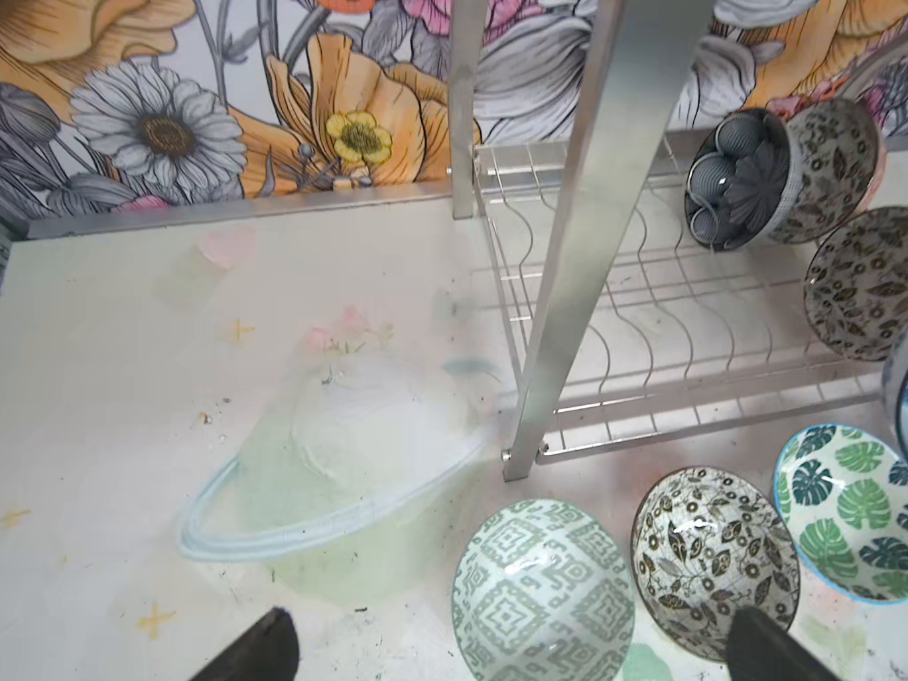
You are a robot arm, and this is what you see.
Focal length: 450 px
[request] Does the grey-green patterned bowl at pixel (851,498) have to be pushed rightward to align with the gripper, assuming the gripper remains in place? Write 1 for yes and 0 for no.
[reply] 0
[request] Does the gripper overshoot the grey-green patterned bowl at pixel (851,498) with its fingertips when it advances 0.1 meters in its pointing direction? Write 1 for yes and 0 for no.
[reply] 0
